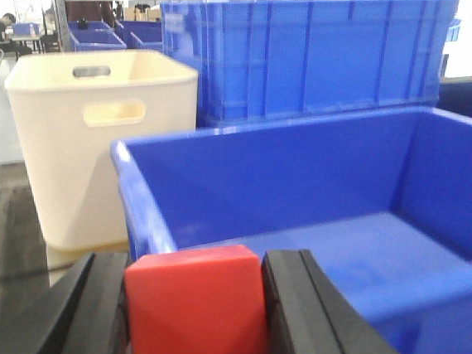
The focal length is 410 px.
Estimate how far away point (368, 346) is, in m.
0.072
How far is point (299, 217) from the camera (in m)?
0.606
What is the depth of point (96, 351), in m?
0.073
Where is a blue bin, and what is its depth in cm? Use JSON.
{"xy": [272, 58], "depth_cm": 56.5}
